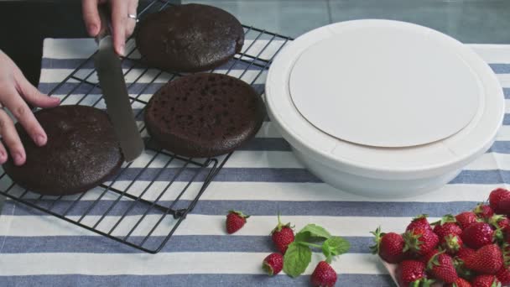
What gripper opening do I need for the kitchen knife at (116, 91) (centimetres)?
2.8 centimetres
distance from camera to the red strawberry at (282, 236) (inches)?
44.4 inches
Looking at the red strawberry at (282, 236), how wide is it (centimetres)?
2.6 centimetres
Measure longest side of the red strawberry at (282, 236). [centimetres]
4.7 centimetres
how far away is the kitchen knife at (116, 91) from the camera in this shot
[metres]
1.165 metres
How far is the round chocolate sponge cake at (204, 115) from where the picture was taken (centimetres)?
124.6 centimetres
